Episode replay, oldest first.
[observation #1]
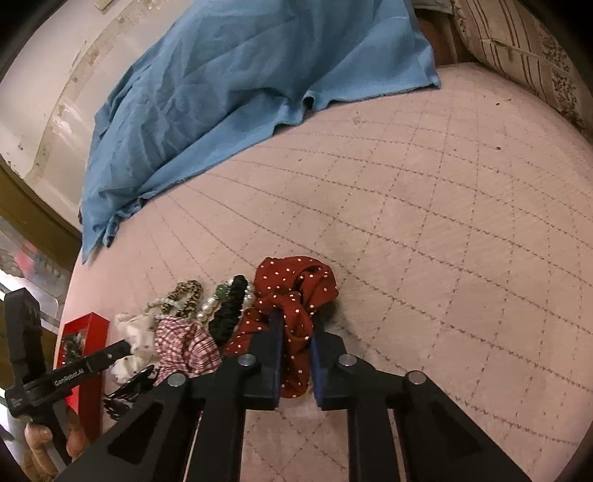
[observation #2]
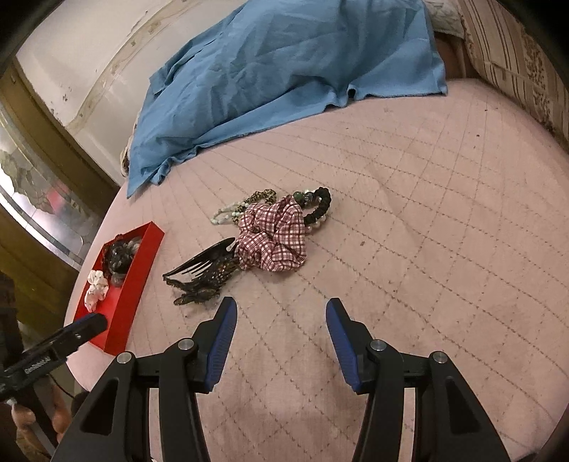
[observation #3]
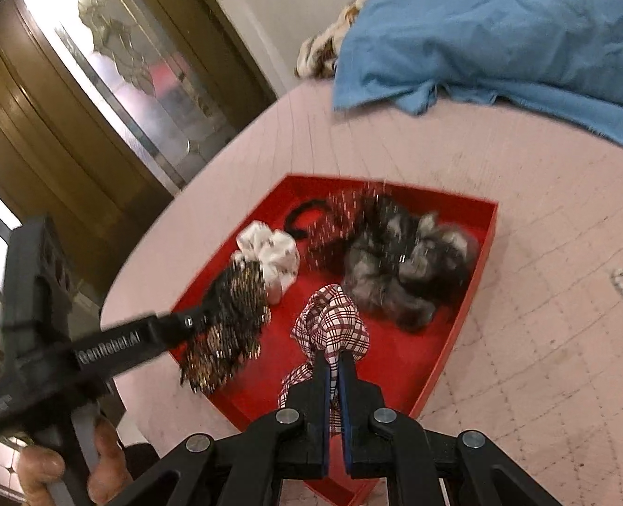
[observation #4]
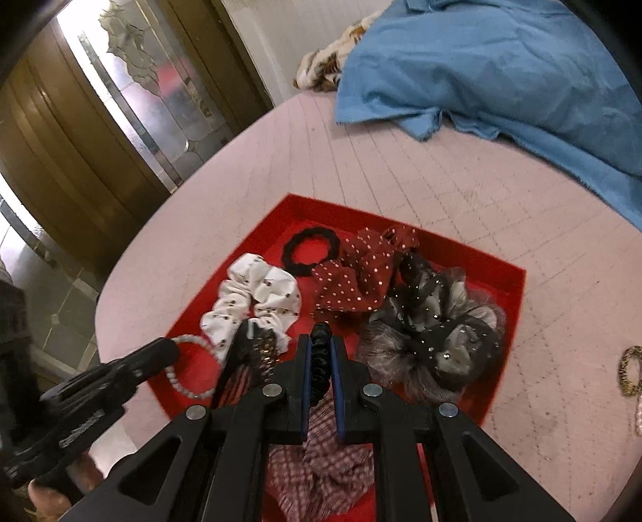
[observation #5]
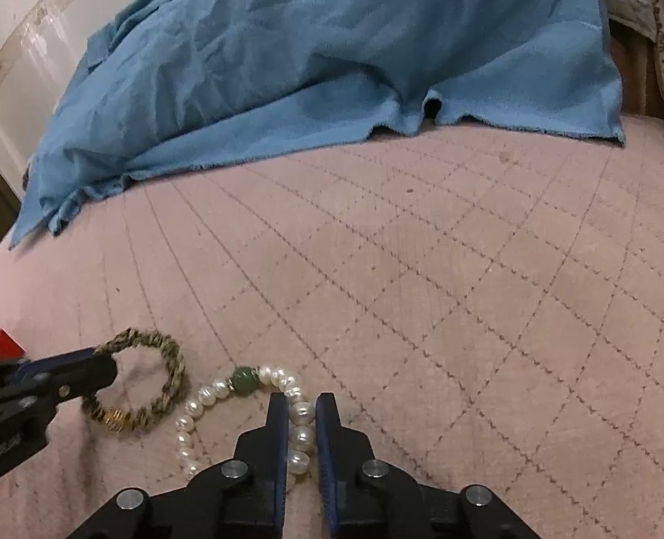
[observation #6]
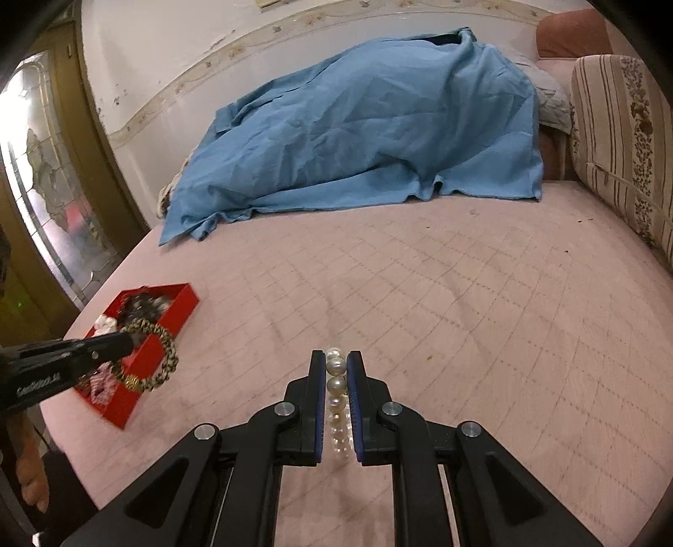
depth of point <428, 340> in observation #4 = 119 millimeters
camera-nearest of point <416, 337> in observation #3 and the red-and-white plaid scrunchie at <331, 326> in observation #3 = the red-and-white plaid scrunchie at <331, 326> in observation #3
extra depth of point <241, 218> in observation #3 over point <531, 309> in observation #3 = 233 millimeters
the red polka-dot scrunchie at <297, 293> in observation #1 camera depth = 120 millimeters
